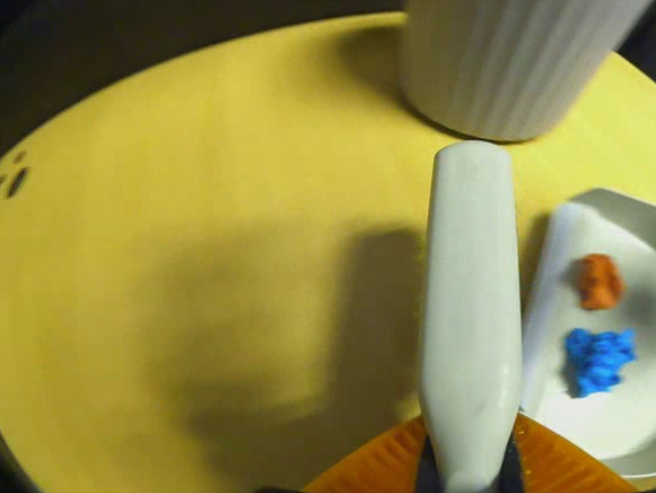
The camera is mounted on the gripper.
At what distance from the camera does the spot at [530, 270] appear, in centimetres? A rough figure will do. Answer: ~24 centimetres
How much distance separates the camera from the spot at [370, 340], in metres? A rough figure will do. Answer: ~0.24 metres
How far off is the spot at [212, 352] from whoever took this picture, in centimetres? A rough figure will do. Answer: ~25 centimetres
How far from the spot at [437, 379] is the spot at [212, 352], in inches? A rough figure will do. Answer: ~8 inches
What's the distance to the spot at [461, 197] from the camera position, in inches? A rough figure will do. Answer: ~5 inches
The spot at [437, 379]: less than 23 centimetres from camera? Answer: yes
